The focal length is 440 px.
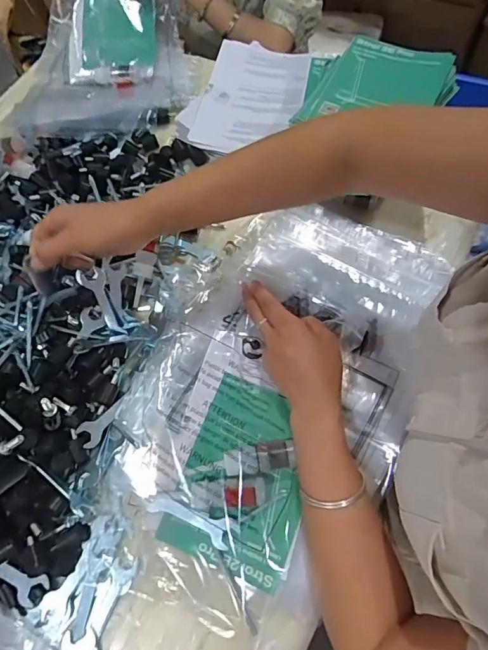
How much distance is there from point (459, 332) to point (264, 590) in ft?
0.940

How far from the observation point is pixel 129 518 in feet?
1.421

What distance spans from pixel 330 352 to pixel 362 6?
5.173 feet

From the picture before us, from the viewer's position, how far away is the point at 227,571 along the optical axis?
0.406 meters

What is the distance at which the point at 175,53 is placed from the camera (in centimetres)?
73.3

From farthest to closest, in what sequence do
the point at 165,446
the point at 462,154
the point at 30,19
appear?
1. the point at 30,19
2. the point at 165,446
3. the point at 462,154

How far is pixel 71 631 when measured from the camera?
0.396m

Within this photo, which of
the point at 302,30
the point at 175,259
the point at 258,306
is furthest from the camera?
the point at 302,30

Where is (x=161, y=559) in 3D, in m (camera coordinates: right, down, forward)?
(-0.079, 0.223, 0.414)

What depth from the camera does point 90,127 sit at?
655 mm

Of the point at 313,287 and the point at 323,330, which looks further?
the point at 313,287

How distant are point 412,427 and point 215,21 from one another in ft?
2.657

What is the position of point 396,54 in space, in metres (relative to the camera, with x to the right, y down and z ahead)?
(0.195, -0.347, 0.558)

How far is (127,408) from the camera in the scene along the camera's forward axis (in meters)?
0.462

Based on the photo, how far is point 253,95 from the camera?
24.89 inches

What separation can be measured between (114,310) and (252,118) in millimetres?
337

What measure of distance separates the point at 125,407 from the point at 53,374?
8.2cm

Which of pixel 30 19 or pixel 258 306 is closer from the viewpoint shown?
pixel 258 306

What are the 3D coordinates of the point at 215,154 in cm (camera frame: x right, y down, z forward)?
(-4.0, -23.9, 60.9)

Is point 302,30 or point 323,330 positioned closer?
point 323,330

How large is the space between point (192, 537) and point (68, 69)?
74.9cm

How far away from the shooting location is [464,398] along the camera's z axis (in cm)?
31.0

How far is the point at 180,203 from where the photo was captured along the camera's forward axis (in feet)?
1.300
